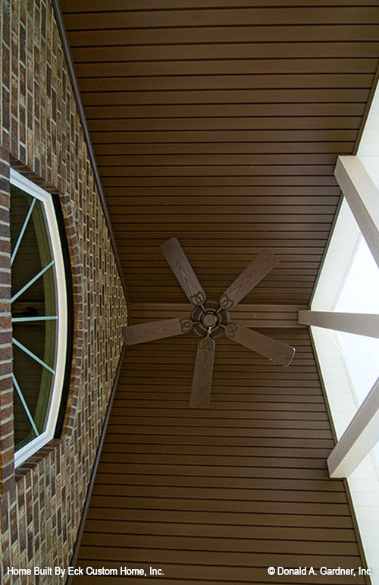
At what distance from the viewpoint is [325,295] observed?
4.46 m

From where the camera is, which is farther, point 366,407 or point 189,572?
point 189,572

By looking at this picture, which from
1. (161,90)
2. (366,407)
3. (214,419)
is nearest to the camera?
(366,407)

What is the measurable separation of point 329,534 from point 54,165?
364 cm

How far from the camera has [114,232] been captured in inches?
167

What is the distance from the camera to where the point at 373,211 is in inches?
108

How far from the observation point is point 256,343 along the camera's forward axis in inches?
127

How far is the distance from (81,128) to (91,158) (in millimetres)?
280

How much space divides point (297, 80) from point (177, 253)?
1.59 metres

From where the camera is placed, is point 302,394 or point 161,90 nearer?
point 161,90

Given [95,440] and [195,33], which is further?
[95,440]

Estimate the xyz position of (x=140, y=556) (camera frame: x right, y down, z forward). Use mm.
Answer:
(-412, 2224, 3611)

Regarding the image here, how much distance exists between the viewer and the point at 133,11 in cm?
300

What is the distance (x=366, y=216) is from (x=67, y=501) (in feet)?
9.49

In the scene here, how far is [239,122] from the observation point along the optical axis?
11.4 feet

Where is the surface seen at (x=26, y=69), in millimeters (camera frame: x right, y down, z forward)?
(-891, -1215, 2336)

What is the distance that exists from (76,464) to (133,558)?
1048 mm

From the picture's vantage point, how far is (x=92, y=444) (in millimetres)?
3707

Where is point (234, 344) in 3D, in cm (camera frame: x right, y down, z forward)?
(48, 54, 452)

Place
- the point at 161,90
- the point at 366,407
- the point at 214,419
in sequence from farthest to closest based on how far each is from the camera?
the point at 214,419 > the point at 161,90 > the point at 366,407

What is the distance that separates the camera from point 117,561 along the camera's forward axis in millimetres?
3602

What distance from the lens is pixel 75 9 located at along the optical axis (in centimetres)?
298

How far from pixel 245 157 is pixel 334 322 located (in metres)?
1.57
